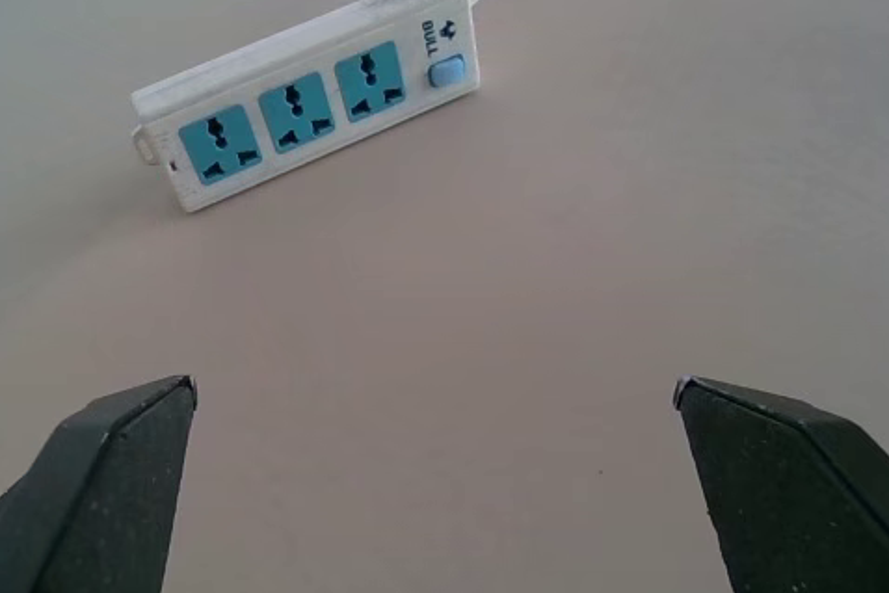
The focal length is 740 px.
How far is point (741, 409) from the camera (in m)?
0.087
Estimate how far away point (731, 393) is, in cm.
9.1
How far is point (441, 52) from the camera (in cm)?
36.8
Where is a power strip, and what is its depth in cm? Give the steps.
Position in the image: (305, 92)
Edge pixels: (146, 159), (471, 21)
Size in the image = sqrt((471 - 146)^2 + (159 - 21)^2) = 353 px
Real size: about 17.3 cm
Distance from the camera = focal length * real size / size in the image = 740 * 17.3 / 353 = 36.3 cm
